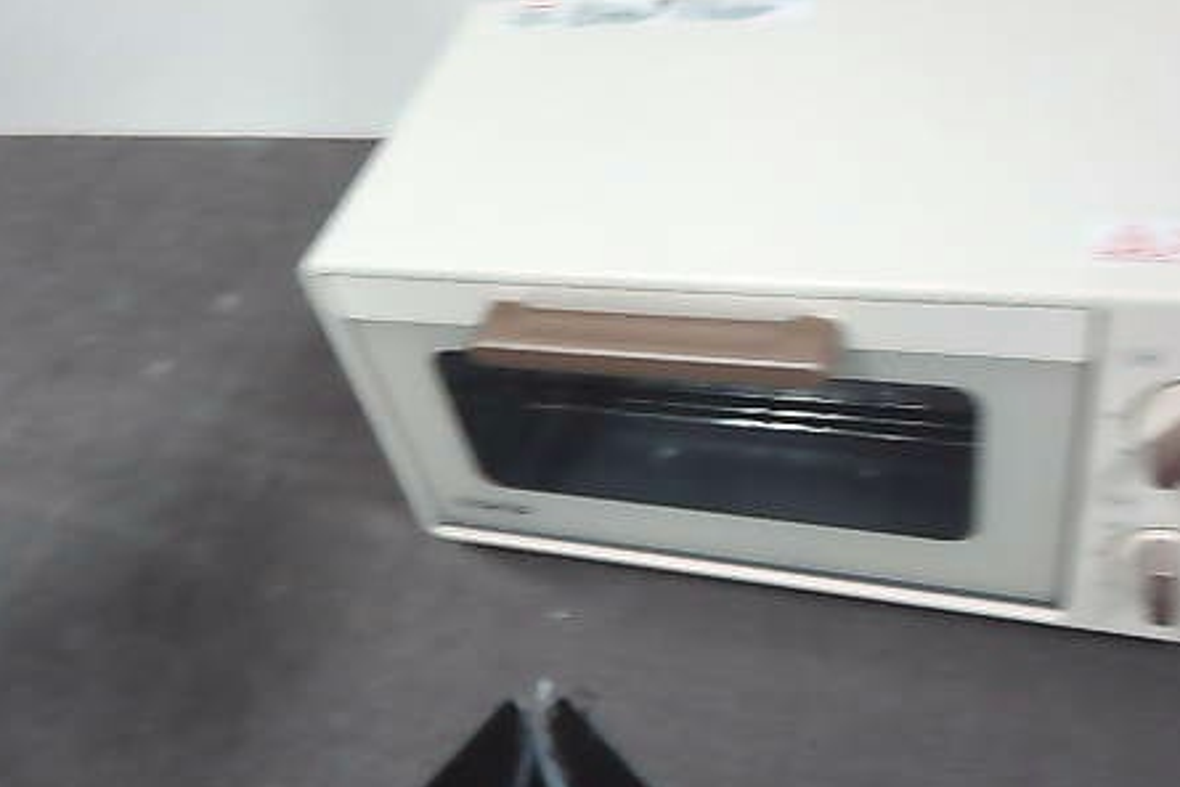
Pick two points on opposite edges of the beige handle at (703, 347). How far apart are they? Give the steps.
Actual span ≈ 13.0 cm
Opposite edges: (476, 337), (836, 354)
Span in pixels = √((836 − 476)² + (354 − 337)²) = 360 px
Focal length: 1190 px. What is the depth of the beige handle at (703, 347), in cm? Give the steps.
Depth = focal length × actual span / span in pixels = 1190 × 13.0 / 360 = 43.0 cm
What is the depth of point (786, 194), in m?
0.437
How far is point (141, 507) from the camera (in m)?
0.702
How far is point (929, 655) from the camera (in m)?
0.529
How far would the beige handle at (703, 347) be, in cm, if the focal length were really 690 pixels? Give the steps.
Depth = focal length × actual span / span in pixels = 690 × 13.0 / 360 = 24.9 cm
